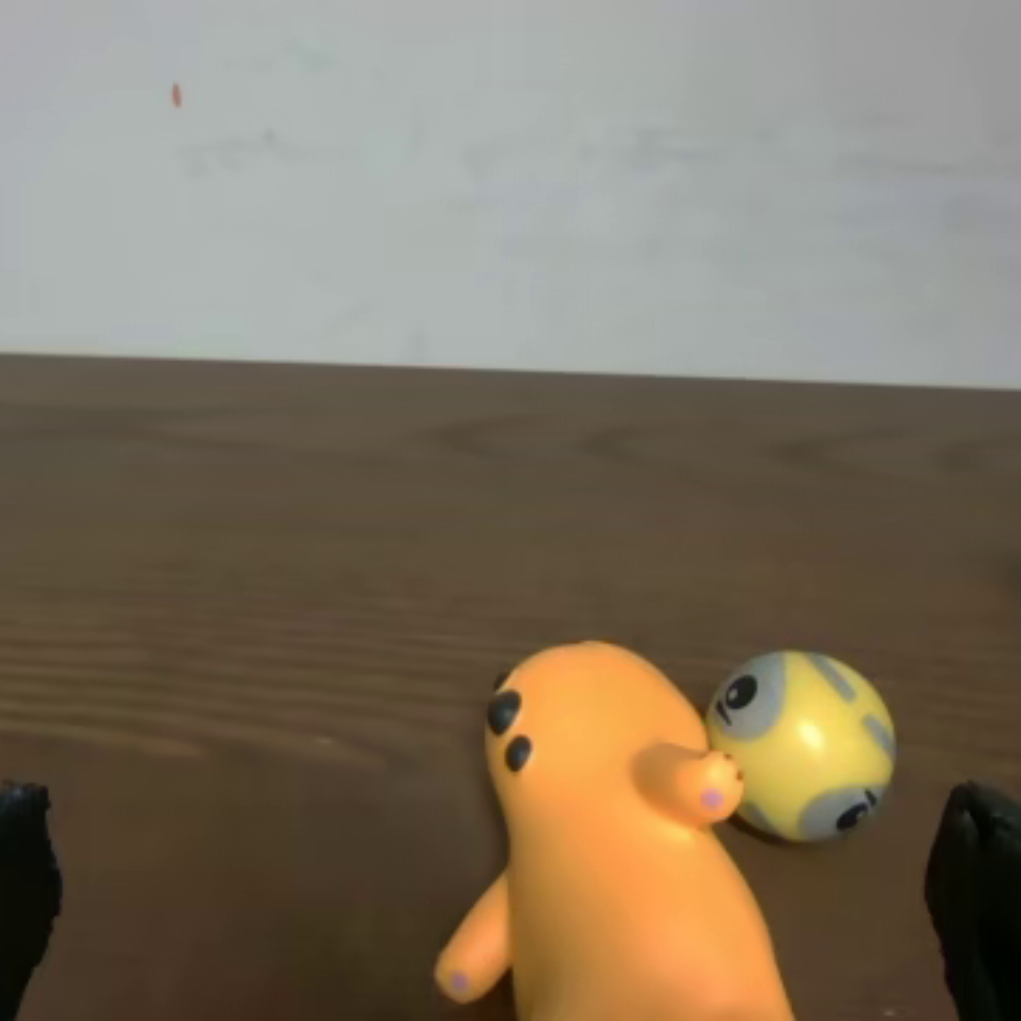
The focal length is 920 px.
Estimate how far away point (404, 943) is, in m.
0.26
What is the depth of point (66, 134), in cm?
54.1
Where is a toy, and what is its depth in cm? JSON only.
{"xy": [798, 713], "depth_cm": 28.1}
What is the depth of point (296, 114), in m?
0.53
